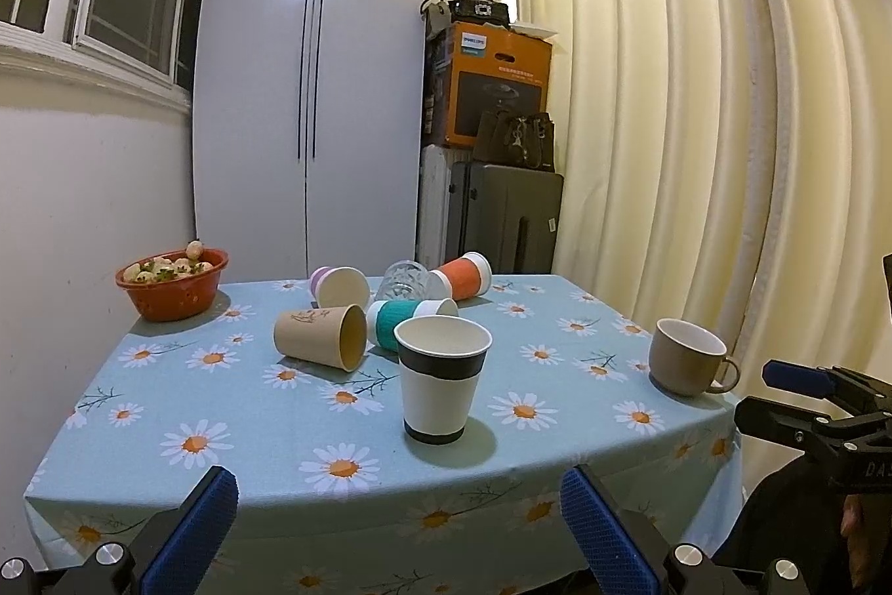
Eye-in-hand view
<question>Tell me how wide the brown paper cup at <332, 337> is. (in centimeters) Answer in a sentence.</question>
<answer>I'd put it at 5.7 centimeters.</answer>
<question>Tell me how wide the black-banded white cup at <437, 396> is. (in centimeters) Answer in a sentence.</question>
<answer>I'd put it at 6.1 centimeters.</answer>
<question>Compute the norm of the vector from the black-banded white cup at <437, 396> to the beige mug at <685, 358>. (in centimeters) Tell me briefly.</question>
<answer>Close to 30.6 centimeters.</answer>
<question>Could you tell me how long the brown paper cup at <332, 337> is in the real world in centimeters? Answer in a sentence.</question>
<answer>It's 10.3 centimeters long.</answer>
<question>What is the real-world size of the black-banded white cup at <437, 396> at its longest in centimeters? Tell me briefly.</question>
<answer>10.6 centimeters.</answer>
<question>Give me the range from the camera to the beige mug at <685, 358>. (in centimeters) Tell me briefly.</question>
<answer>38.0 centimeters or so.</answer>
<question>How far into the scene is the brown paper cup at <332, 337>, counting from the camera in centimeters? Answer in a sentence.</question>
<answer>It's about 39.9 centimeters away.</answer>
